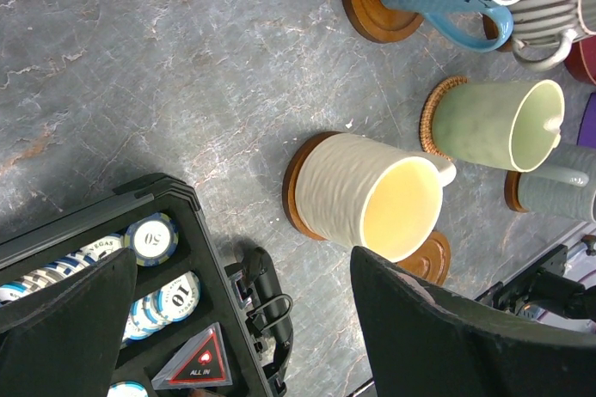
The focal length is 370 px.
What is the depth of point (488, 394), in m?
0.064
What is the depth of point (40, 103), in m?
0.245
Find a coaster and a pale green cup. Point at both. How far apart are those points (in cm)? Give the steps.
Coaster: at (451, 82), depth ≈ 41.3 cm
Pale green cup: at (496, 120), depth ≈ 34.5 cm
Difference in the image plane ≈ 5.9 cm
Depth difference = 41.3 − 34.5 = 6.8 cm
Total distance = √(difference in the image plane² + depth difference²) = √(5.9² + 6.8²) = 9.0 cm
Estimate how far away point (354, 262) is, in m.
0.142
